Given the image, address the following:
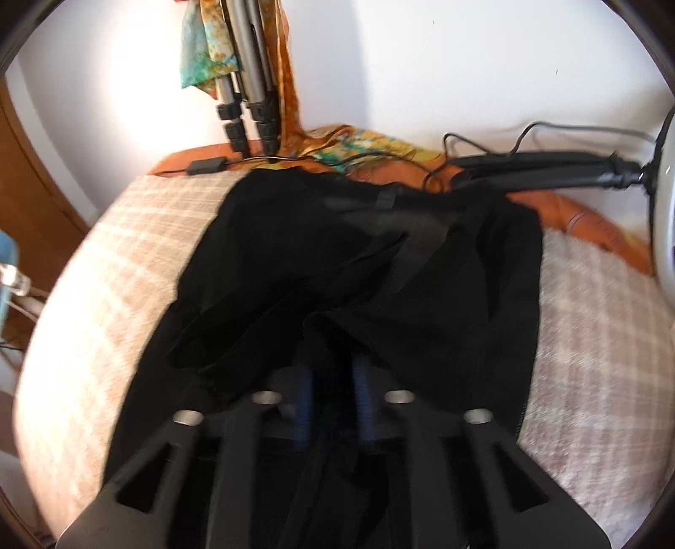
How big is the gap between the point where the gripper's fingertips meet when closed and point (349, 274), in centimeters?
4.1

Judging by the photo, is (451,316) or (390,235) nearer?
(451,316)

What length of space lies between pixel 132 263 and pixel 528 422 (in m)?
0.33

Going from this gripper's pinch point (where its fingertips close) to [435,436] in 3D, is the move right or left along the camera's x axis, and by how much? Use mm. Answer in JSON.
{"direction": "right", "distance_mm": 27}

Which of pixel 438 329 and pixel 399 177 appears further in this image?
pixel 399 177

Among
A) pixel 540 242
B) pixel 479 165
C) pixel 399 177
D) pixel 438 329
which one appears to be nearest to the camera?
pixel 438 329

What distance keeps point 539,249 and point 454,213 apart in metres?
0.07

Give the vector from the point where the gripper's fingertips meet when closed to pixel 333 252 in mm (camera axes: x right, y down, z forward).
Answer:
(-1, -53, 19)

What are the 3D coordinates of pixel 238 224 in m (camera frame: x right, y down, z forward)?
(-0.062, -0.037, 0.161)

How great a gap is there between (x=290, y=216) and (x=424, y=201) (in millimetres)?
99

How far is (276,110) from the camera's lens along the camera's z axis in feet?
0.66

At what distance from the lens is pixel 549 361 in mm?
106

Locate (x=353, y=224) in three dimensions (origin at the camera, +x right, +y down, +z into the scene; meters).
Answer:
(0.014, -0.038, 0.174)

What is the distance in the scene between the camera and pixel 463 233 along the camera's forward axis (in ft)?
0.46

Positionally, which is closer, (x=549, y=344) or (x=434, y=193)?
(x=549, y=344)

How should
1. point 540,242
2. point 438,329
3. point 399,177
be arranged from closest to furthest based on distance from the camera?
point 438,329
point 540,242
point 399,177

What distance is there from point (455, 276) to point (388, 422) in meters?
0.08

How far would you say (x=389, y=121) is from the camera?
0.22 m

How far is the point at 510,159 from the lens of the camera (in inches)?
6.16

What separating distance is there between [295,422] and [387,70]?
26.4 cm

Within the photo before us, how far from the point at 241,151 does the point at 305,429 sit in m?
0.28

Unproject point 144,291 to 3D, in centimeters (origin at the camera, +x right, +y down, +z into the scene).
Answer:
(-15.8, 0.9, 17.6)

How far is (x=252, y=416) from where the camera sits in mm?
66

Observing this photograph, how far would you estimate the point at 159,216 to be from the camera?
0.774ft

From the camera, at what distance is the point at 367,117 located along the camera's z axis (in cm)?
22.7

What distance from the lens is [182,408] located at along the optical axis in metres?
0.11

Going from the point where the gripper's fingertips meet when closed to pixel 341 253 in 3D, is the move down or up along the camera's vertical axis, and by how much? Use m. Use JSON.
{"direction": "up", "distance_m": 0.052}
